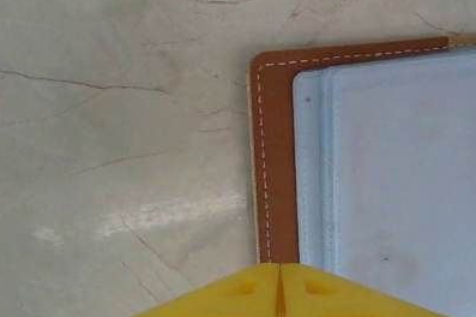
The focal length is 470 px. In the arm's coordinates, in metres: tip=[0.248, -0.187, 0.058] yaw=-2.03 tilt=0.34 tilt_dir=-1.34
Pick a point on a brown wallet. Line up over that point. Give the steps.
Brown wallet: at (275, 69)
Spot straight below the gripper: (239, 200)
Error right in the image ≈ 0.010 m
Error up in the image ≈ 0.037 m
Image right, in the arm's axes = (cos(yaw), sin(yaw)) = (cos(-2.03), sin(-2.03)) = (-0.443, -0.896)
Image up, in the arm's axes = (-sin(yaw), cos(yaw)) = (0.896, -0.443)
Move = error right × image right + error up × image up = 0.010 × (-0.443, -0.896) + 0.037 × (0.896, -0.443) = (0.029, -0.025) m
Goal = tip + move = (0.248, -0.187) + (0.029, -0.025) = (0.277, -0.212) m
Length of the move = √(0.029² + (-0.025)²) = 0.038 m
Lined up before moving (within 0.02 m)? 0.038 ≥ 0.02, so no
